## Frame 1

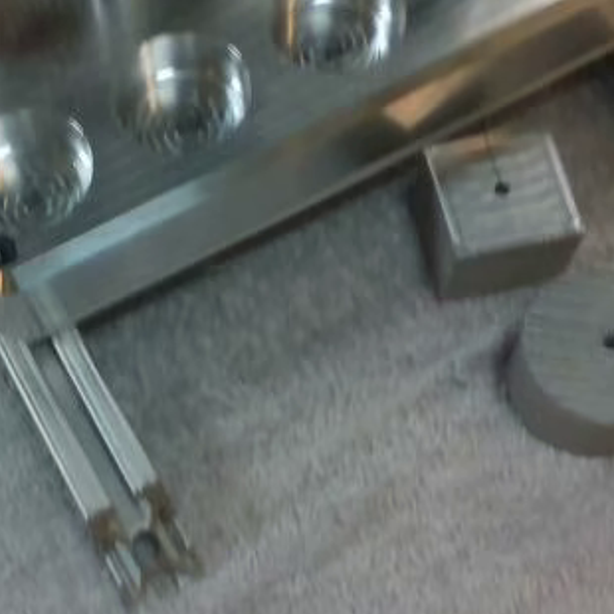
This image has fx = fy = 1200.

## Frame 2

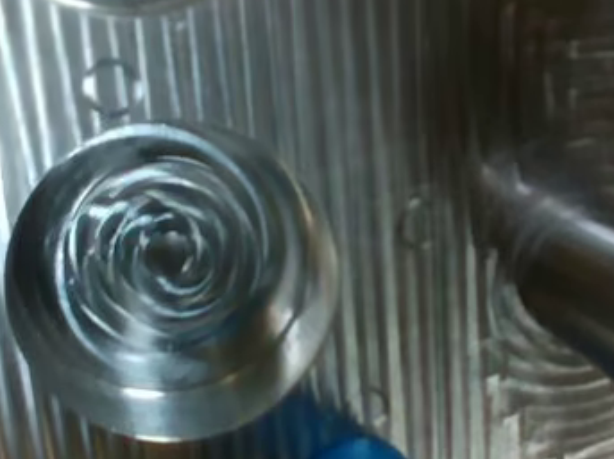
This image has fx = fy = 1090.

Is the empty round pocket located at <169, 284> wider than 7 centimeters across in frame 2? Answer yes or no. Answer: No
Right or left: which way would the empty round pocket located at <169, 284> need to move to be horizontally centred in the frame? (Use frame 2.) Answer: Right
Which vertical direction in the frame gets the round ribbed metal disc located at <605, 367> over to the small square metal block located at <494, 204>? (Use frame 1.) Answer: Up
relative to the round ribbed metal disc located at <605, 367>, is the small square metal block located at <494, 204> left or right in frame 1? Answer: Left
